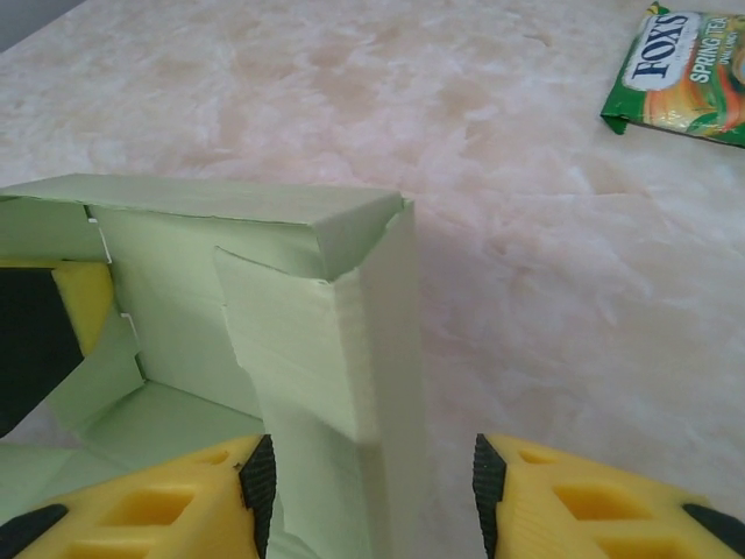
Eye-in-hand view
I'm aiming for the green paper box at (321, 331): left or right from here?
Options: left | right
left
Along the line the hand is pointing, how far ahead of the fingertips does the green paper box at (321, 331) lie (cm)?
0.8 cm
